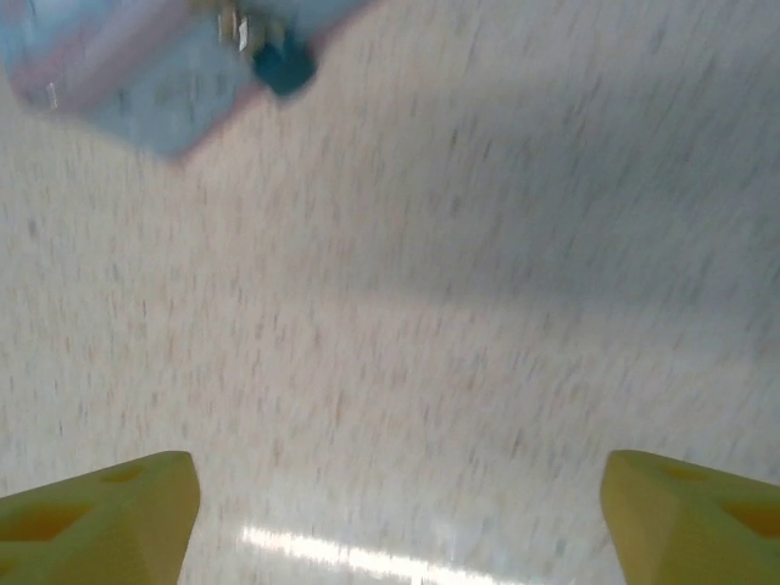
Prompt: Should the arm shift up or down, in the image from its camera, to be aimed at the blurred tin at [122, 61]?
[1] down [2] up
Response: [2]

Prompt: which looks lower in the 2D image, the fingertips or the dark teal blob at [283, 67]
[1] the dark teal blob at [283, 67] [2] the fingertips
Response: [2]

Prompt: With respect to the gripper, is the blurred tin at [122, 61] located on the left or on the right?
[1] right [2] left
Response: [2]

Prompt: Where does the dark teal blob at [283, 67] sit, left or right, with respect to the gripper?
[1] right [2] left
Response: [2]

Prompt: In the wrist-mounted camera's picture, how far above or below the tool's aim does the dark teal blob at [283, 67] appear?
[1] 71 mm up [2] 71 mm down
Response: [1]

